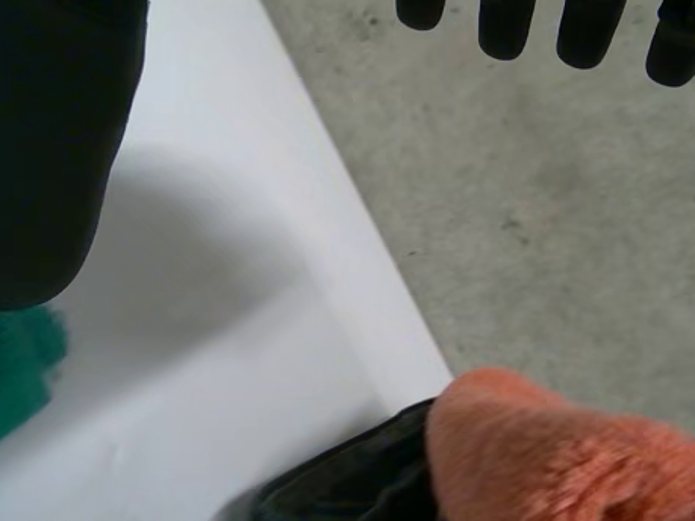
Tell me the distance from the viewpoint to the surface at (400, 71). About 19.4 inches
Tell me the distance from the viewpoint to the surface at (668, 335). About 18.8 inches
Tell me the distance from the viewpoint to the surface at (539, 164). About 18.8 inches
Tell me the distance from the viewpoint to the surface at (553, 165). About 18.7 inches
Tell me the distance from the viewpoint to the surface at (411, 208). About 20.3 inches
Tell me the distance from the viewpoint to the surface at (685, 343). About 18.7 inches
